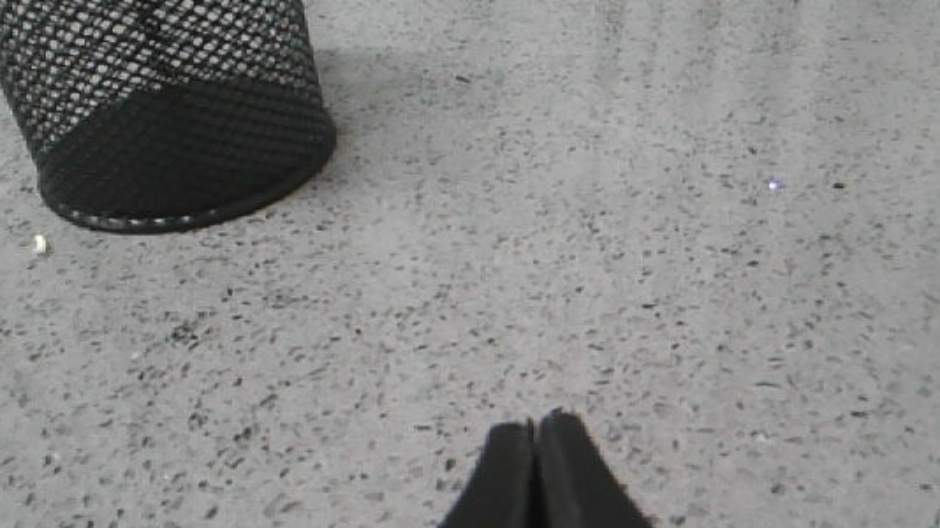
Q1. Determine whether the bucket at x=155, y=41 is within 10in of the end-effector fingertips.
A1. Yes.

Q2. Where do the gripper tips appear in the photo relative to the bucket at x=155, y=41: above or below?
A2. Below.

